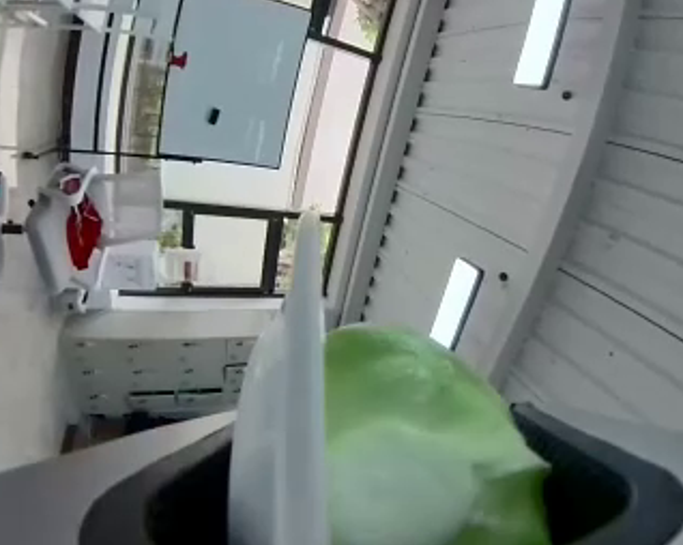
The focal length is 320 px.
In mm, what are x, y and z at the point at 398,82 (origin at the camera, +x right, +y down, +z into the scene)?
(480, -1717, 2623)

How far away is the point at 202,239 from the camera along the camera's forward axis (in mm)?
2974

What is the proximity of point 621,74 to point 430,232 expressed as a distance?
1706 millimetres

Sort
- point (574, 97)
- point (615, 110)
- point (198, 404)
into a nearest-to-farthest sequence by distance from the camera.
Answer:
point (615, 110), point (574, 97), point (198, 404)

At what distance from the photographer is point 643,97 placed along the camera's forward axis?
1010 mm

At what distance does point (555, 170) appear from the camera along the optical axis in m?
1.498

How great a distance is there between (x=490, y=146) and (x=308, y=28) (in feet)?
4.956

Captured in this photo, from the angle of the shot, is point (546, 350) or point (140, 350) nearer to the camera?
point (546, 350)

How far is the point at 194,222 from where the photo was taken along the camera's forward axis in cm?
287.2

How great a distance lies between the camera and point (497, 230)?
1.897m

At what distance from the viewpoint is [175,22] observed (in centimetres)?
162.8

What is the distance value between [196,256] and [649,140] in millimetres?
2880

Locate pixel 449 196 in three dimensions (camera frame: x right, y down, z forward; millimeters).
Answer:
(811, -577, 2312)

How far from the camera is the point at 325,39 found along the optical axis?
2.509 meters

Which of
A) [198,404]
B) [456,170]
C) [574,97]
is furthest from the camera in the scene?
[198,404]

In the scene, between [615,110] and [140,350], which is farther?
[140,350]

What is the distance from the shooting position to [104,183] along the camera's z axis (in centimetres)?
141.8

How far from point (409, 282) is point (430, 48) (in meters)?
2.137

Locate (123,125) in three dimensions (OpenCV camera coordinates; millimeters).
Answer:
(-1817, -1174, 2313)

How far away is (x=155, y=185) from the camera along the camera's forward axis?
5.218ft

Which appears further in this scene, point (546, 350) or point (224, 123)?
point (224, 123)

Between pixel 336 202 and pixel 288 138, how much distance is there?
818 mm

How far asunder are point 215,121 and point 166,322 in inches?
68.04
